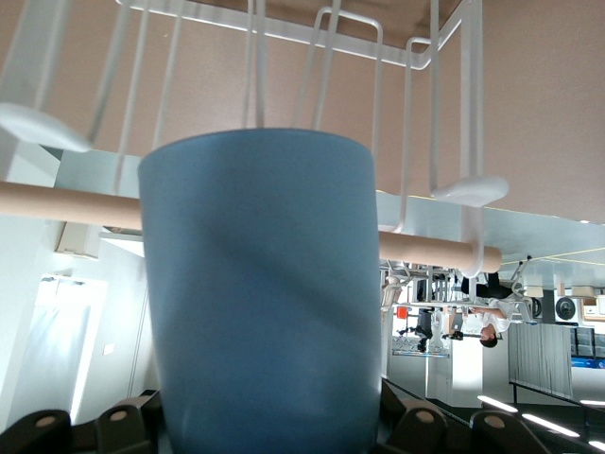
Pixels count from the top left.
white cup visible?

Nope.

Measure the spot at (351,119) to the spot at (56,102), straight line. In cm, please. No need to be exact. Use a full sentence.

Taking depth into account, the spot at (351,119) and the spot at (56,102) are 32 cm apart.

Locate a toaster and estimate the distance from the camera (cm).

This photo doesn't show any toaster.

Which of these is closer to the viewer: the light-blue cup at (260,294) or the spot at (459,101)? Use a full sentence.

Checking the light-blue cup at (260,294) against the spot at (459,101), the one with less depth is the light-blue cup at (260,294).

